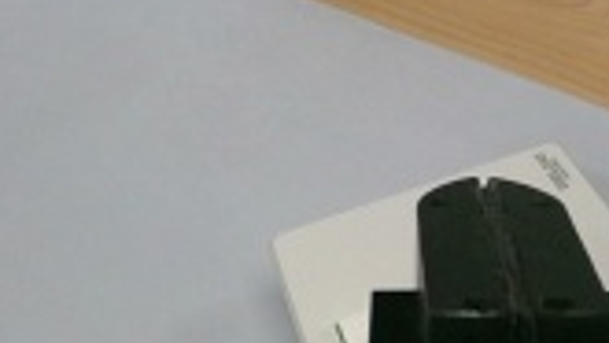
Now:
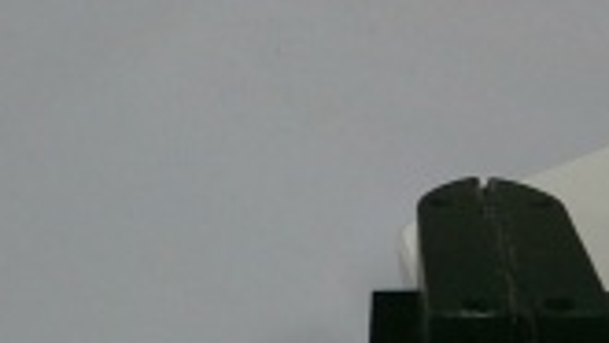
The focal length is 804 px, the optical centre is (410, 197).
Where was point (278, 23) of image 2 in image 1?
[216, 88]
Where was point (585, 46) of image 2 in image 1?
[444, 111]
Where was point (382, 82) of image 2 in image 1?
[289, 136]
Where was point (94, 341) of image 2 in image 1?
[55, 320]
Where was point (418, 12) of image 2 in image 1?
[324, 83]
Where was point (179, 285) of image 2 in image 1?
[121, 282]
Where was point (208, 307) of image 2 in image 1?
[141, 297]
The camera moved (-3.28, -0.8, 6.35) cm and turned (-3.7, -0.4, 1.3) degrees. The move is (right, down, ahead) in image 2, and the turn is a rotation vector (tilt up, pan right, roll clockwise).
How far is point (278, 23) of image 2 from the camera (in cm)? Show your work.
In image 1: (216, 88)
Lens distortion: small
Without the rotation = (216, 88) rotated by (3.7, 0.4, -1.3) degrees = (217, 39)
Shift in x = 217 - 278 = -61 px
Pixels from centre = 217 - 410 = -193 px
Depth = (focal length * move right - pixels from centre * move ahead) / shift = (804 * (-3.28) - (-193) * 6.35) / (-61) = (-2637.12 - (-1225.55)) / (-61) = -1411.57 / (-61) = 23.1 cm
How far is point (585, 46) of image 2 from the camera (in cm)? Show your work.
In image 1: (444, 111)
Lens distortion: small
Without the rotation = (444, 111) rotated by (3.7, 0.4, -1.3) degrees = (447, 57)
Shift in x = 447 - 585 = -138 px
Pixels from centre = 447 - 410 = 37 px
Depth = (focal length * move right - pixels from centre * move ahead) / shift = (804 * (-3.28) - 37 * 6.35) / (-138) = (-2637.12 - 234.95) / (-138) = -2872.07 / (-138) = 20.8 cm
